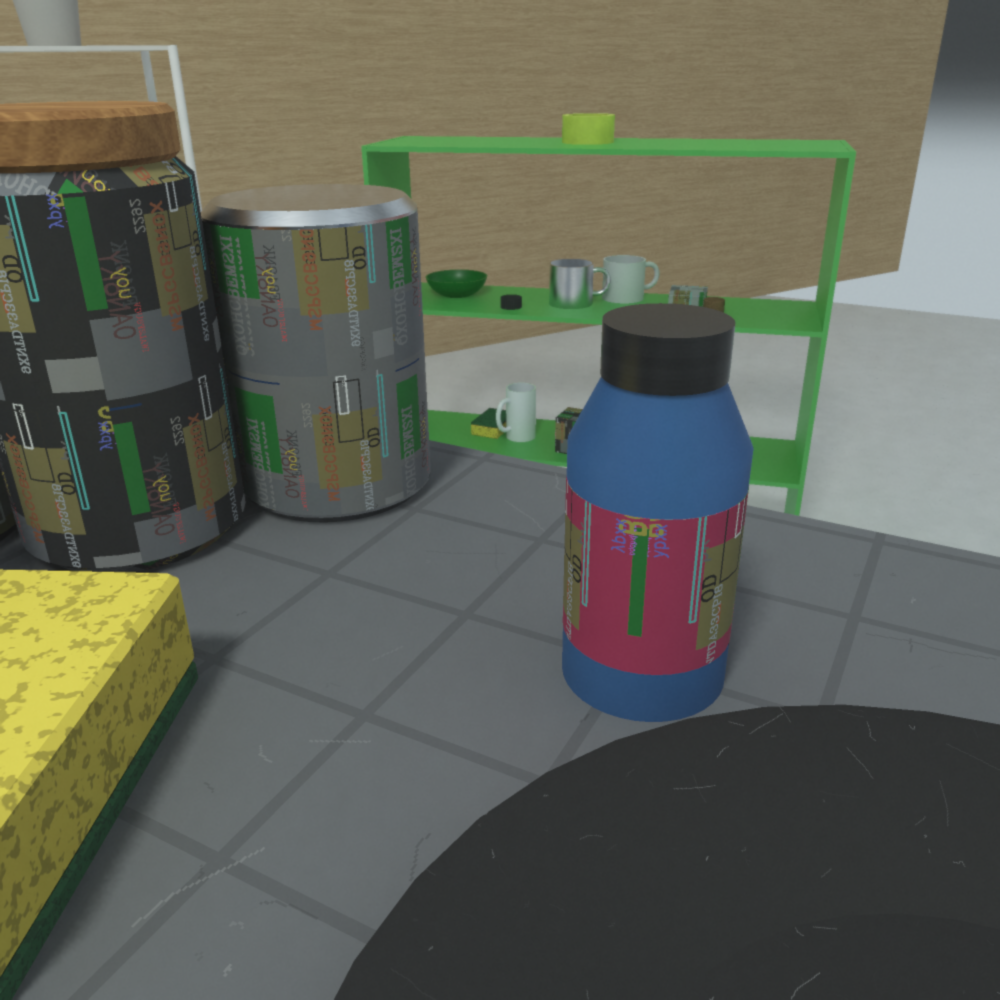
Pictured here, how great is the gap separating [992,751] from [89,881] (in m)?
0.195

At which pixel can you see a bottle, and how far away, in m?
(655, 516), 0.202 m

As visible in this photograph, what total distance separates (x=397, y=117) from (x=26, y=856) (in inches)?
130.31

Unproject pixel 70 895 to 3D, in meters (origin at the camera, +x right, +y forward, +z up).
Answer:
(-0.087, 0.181, -0.080)

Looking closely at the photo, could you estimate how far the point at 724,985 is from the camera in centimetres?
15.9

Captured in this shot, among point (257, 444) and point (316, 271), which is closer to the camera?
point (316, 271)

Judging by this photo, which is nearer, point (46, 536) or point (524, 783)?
point (524, 783)

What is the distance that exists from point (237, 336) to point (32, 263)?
6.9 centimetres

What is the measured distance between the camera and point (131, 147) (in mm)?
250

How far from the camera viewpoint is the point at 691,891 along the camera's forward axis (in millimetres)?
172

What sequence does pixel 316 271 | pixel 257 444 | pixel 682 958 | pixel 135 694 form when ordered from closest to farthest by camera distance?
1. pixel 682 958
2. pixel 135 694
3. pixel 316 271
4. pixel 257 444

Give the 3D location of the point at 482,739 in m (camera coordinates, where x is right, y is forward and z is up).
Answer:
(-0.004, 0.223, -0.060)

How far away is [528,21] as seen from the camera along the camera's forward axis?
3255mm

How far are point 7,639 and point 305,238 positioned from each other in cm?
14.5

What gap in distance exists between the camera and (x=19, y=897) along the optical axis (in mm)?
163

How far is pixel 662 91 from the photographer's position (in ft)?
12.006

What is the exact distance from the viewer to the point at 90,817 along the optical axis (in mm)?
188

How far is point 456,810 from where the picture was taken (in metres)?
0.202
